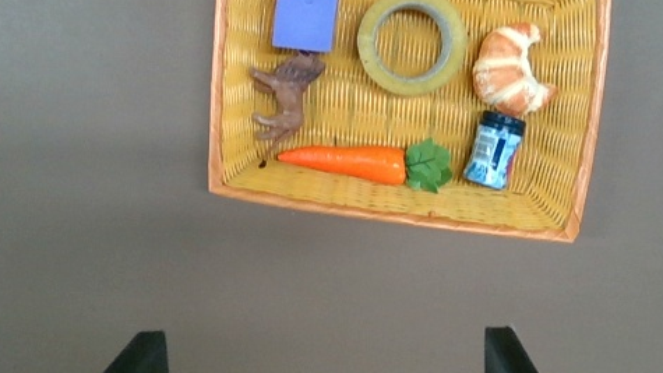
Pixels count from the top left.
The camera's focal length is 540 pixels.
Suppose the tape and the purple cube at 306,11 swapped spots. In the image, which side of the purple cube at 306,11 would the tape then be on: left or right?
Left
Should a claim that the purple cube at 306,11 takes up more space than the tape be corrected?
Yes
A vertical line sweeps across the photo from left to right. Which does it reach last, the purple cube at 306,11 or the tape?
The tape
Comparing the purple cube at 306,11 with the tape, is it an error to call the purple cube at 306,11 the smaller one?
No
